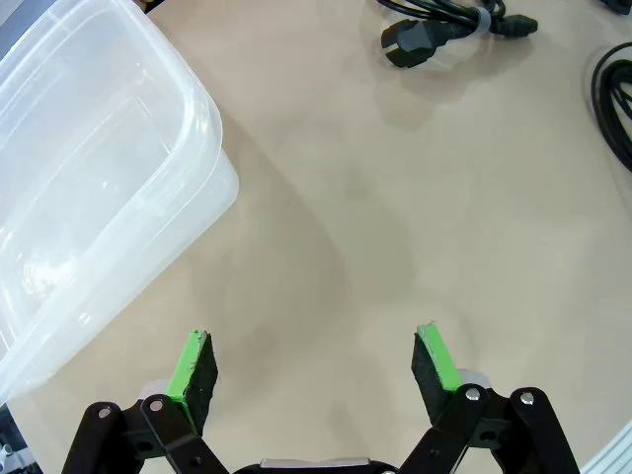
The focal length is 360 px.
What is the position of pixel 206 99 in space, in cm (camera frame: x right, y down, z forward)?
(-4.9, -6.6, 15.0)

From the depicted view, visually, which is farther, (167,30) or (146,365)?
(167,30)

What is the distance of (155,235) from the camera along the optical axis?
0.181m

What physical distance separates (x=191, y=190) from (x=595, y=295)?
0.291m

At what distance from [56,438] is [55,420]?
0.024 m

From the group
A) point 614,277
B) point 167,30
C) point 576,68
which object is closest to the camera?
point 614,277

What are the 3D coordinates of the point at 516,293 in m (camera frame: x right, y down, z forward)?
(0.144, 0.036, 0.227)

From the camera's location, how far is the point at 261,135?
0.263 m

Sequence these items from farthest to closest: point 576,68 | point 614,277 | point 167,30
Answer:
point 167,30 > point 576,68 > point 614,277

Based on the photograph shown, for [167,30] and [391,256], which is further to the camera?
[167,30]

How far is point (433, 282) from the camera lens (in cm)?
23.6

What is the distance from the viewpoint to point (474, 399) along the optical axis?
0.091 m

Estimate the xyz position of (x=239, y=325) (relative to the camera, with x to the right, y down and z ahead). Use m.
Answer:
(-0.054, 0.058, 0.249)

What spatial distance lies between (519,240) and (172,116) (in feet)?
0.937

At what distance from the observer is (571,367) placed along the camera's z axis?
0.701 ft

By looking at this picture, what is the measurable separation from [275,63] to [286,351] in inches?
8.87

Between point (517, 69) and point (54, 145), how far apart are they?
0.420 meters

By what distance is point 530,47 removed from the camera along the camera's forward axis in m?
0.243

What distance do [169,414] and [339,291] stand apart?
16.6cm

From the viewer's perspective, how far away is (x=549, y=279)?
0.224 meters

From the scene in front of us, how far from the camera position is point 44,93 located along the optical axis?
0.221 meters

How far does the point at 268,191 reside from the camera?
0.844ft

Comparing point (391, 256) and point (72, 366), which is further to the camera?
point (72, 366)
